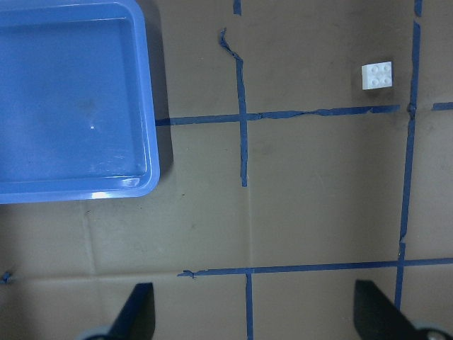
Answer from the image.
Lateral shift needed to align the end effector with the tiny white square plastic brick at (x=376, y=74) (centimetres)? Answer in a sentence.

For the fingers to line up with the tiny white square plastic brick at (x=376, y=74), the hand should shift 18.2 cm right.

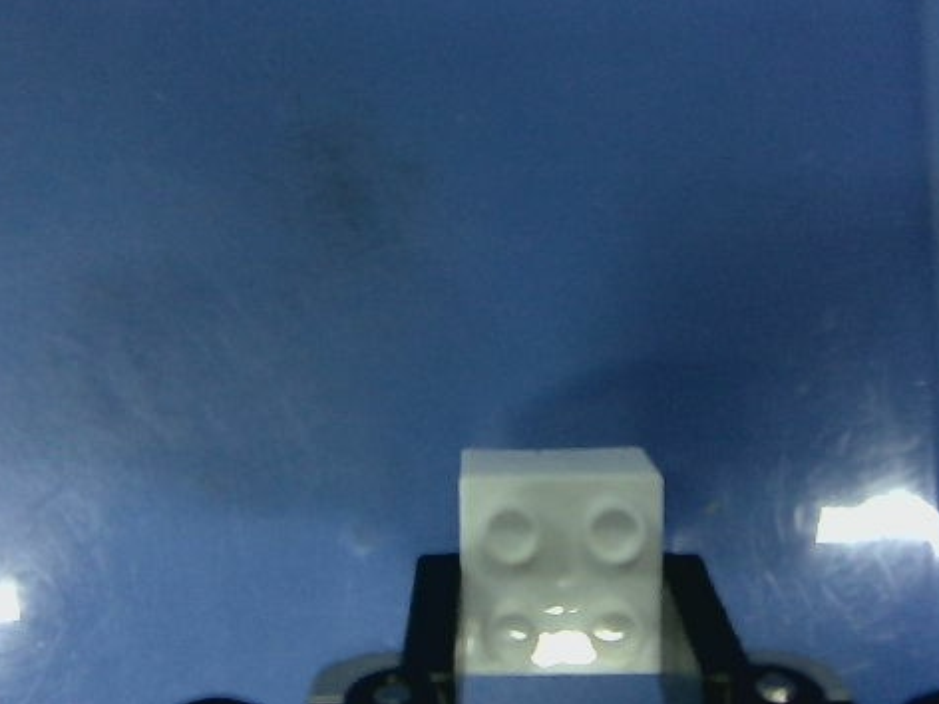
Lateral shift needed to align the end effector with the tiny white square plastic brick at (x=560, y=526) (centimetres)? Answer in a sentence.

For the fingers to line up with the tiny white square plastic brick at (x=560, y=526), the hand should shift 0.2 cm left.

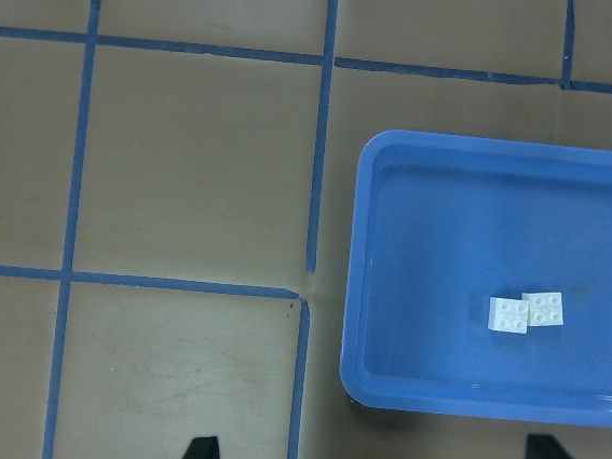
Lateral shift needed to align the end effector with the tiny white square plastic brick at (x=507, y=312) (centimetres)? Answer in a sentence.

For the fingers to line up with the tiny white square plastic brick at (x=507, y=312), the hand should shift 15.5 cm right.

